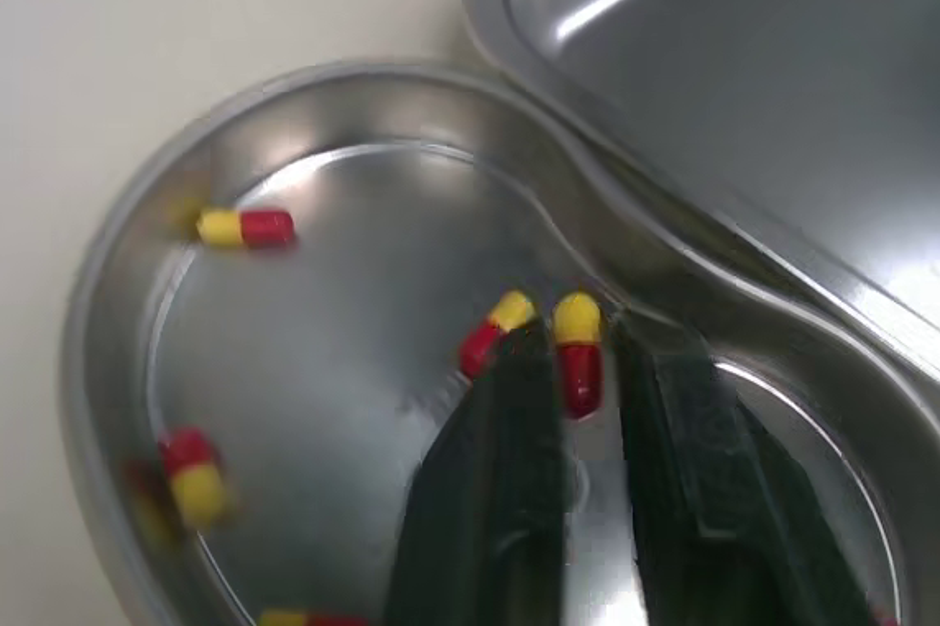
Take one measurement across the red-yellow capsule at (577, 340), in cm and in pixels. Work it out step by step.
Actual span ≈ 2.2 cm
Endpoints: (576, 293), (579, 418)
Span in the image = √((579 − 576)² + (418 − 293)²) = 125 px
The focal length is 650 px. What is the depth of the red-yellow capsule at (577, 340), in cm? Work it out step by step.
Depth = focal length × actual span ÷ span in the image = 650 × 2.2 ÷ 125 = 11.4 cm
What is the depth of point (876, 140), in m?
0.18
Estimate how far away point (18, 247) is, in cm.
13.6
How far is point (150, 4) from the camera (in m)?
0.18
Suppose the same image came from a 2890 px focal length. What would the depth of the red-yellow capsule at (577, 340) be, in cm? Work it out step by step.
Depth = focal length × actual span ÷ span in the image = 2890 × 2.2 ÷ 125 = 50.9 cm
